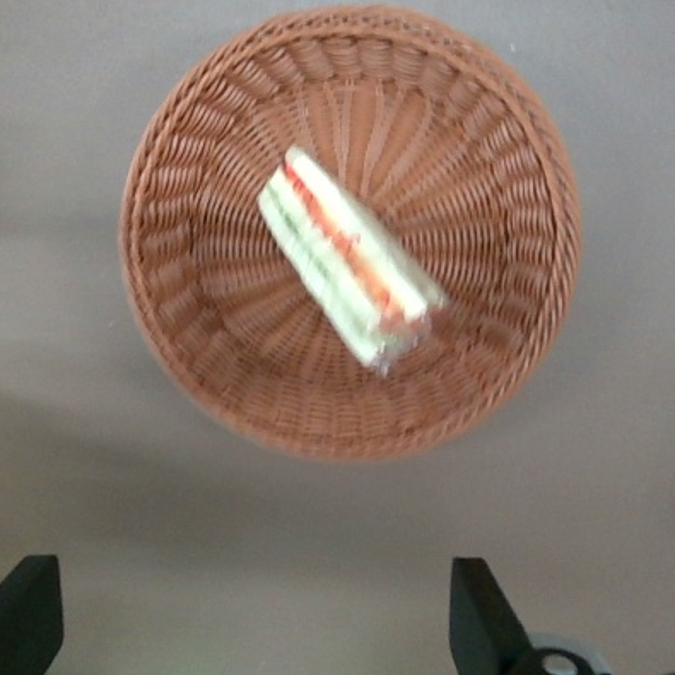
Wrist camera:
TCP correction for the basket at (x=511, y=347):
Right by 0.150 m; up by 0.009 m
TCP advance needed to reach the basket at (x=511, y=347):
0.291 m
